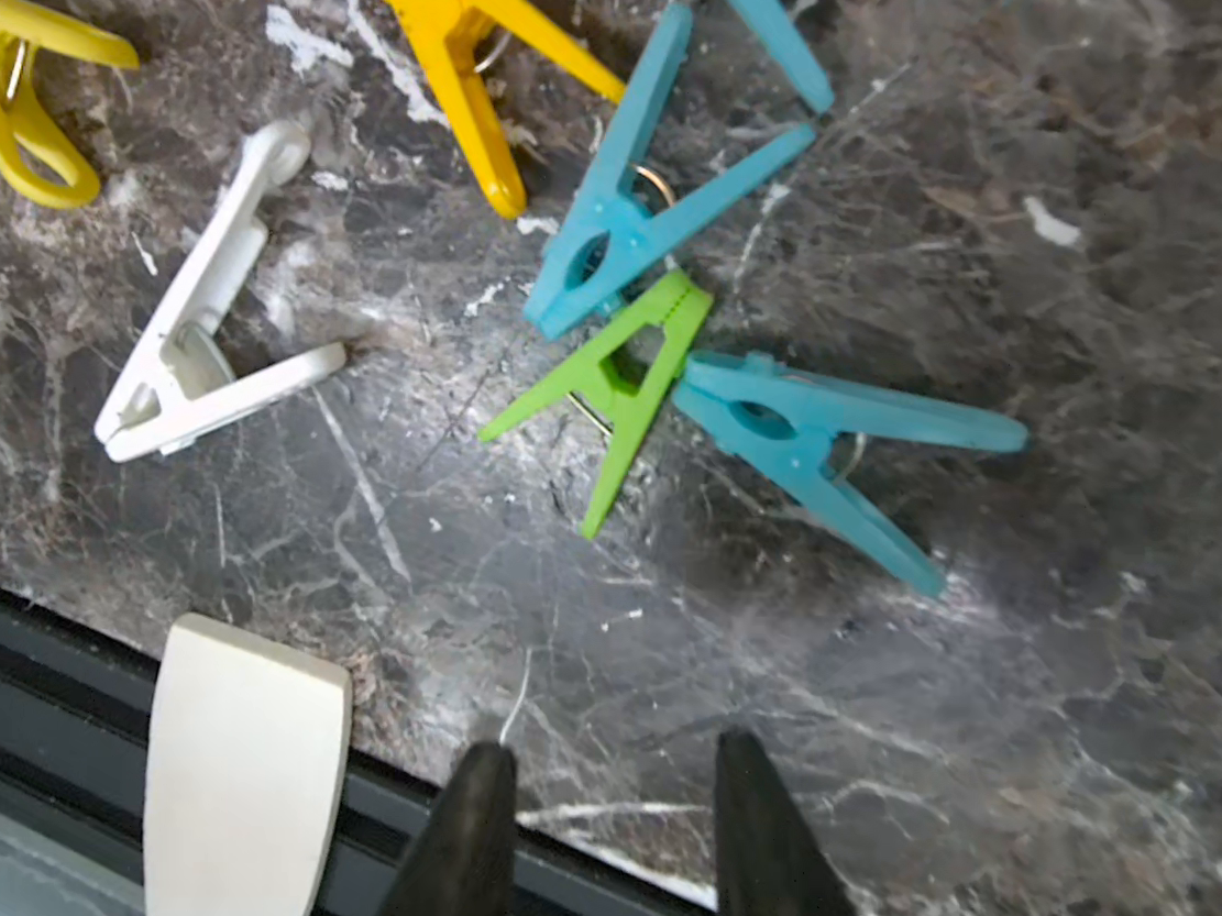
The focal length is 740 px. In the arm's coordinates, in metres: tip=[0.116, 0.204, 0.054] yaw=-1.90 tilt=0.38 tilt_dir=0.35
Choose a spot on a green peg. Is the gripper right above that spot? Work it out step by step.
Green peg: at (629, 386)
Where the gripper would land: (681, 582)
Error right in the image ≈ -0.010 m
Error up in the image ≈ 0.038 m
Image right, in the arm's axes = (cos(yaw), sin(yaw)) = (cos(-1.90), sin(-1.90)) = (-0.323, -0.946)
Image up, in the arm's axes = (-sin(yaw), cos(yaw)) = (0.946, -0.323)
Move = error right × image right + error up × image up = -0.010 × (-0.323, -0.946) + 0.038 × (0.946, -0.323) = (0.039, -0.003) m
Target = tip + move = (0.116, 0.204) + (0.039, -0.003) = (0.155, 0.201) m
Length of the move = √(0.039² + (-0.003)²) = 0.039 m
Lined up (within 0.02 m)? 0.039 ≥ 0.02, so no
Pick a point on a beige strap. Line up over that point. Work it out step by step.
Beige strap: at (244, 797)
Where the gripper would land: (681, 582)
Error right in the image ≈ -0.102 m
Error up in the image ≈ -0.060 m
Image right, in the arm's axes = (cos(yaw), sin(yaw)) = (cos(-1.90), sin(-1.90)) = (-0.323, -0.946)
Image up, in the arm's axes = (-sin(yaw), cos(yaw)) = (0.946, -0.323)
Move = error right × image right + error up × image up = -0.102 × (-0.323, -0.946) + (-0.060) × (0.946, -0.323) = (-0.024, 0.116) m
Target = tip + move = (0.116, 0.204) + (-0.024, 0.116) = (0.092, 0.320) m
Length of the move = √((-0.024)² + 0.116²) = 0.118 m
Already lined up (within 0.02 m)? 0.118 ≥ 0.02, so no
